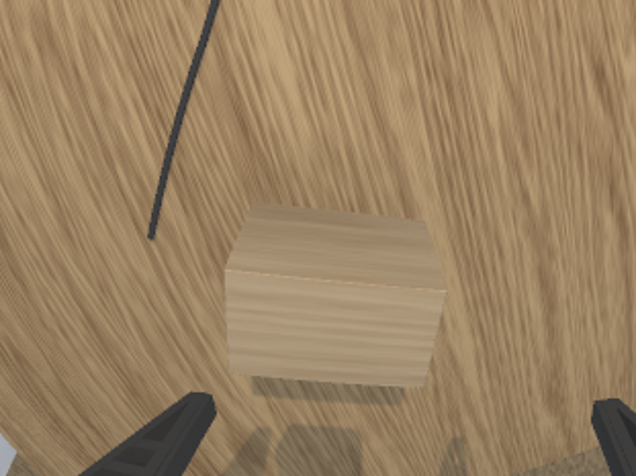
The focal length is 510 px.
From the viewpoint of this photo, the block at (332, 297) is seventeen centimetres away.
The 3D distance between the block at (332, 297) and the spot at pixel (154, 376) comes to fifteen centimetres.
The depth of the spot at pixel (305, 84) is nineteen centimetres.
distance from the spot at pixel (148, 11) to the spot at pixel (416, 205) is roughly fourteen centimetres
